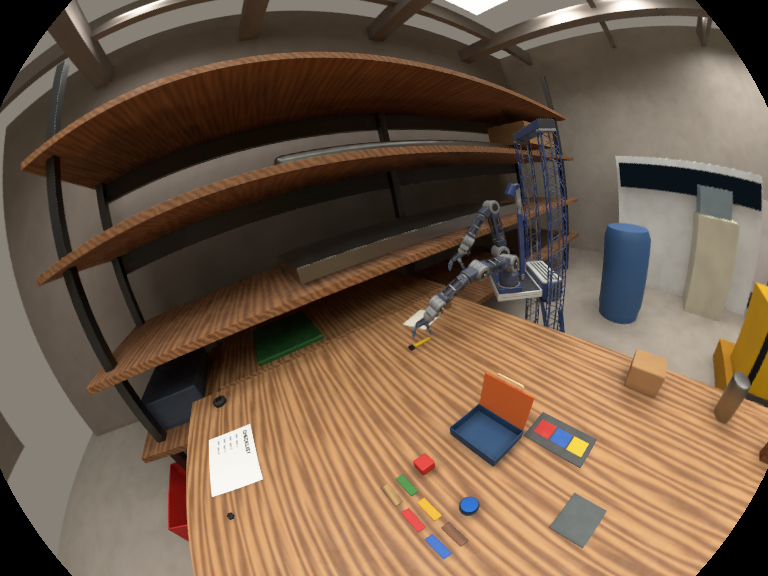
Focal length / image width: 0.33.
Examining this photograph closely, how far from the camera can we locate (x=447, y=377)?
44.33 inches

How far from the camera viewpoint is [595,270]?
332.5 cm

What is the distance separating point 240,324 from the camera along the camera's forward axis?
1.169m

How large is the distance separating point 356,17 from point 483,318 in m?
4.330

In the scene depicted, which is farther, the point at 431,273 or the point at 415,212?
the point at 415,212

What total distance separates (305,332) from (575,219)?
18.209ft

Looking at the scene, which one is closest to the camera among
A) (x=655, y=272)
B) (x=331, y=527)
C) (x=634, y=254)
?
(x=331, y=527)

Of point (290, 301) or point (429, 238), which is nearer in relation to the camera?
point (290, 301)

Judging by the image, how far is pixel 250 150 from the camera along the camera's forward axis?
7.208 feet

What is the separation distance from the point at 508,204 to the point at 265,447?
2.866 m

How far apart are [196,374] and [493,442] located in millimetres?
1808

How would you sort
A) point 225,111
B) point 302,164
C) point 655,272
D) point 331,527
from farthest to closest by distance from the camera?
point 655,272, point 225,111, point 302,164, point 331,527

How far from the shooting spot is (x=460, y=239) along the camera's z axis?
6.101 feet

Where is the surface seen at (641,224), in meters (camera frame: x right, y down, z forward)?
(3.670, -0.905, 2.236)

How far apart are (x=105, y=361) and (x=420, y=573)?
1812 millimetres

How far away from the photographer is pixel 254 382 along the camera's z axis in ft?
4.397

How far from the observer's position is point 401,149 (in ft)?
4.721

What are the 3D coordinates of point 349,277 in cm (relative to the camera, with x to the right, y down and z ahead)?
(-19.8, -6.0, 145.8)

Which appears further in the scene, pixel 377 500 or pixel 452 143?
pixel 452 143

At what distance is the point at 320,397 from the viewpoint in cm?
115.8

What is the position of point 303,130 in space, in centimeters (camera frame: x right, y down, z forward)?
(-77.9, -152.4, 206.8)

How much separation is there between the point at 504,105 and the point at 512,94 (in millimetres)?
459

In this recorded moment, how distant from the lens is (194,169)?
6.323 ft
